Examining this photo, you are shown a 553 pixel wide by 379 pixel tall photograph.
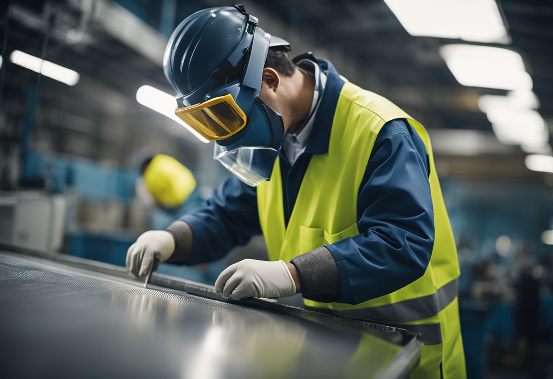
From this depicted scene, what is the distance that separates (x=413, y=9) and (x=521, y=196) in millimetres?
10708

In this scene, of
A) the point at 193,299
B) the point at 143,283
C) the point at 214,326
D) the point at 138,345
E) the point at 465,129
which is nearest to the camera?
the point at 138,345

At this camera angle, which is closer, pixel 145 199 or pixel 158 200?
pixel 158 200

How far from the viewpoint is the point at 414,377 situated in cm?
107

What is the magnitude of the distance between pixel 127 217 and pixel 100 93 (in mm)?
3376

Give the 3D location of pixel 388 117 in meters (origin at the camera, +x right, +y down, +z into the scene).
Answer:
(0.32, -0.20, 1.12)

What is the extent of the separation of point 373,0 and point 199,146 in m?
5.78

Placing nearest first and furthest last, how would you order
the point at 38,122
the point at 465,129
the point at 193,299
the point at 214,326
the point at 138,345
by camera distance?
1. the point at 138,345
2. the point at 214,326
3. the point at 193,299
4. the point at 38,122
5. the point at 465,129

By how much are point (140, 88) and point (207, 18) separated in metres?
1.17

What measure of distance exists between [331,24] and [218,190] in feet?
13.0

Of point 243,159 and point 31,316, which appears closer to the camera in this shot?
point 31,316

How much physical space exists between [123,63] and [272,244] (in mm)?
5060

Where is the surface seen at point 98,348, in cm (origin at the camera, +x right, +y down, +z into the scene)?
(-28, 25, 62)

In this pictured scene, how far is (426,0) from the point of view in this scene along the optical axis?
3.16 m

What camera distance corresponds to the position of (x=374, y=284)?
3.15 feet

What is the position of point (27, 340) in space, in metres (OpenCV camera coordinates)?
(-0.39, 0.24, 0.62)

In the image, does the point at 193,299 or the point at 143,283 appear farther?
the point at 143,283

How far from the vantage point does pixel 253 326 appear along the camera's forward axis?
0.84 meters

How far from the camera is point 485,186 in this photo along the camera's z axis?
1237 cm

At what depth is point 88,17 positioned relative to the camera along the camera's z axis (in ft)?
11.4

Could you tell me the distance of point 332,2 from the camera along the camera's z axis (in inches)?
173

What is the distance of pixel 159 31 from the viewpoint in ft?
16.9

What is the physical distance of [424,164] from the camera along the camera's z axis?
1142 mm
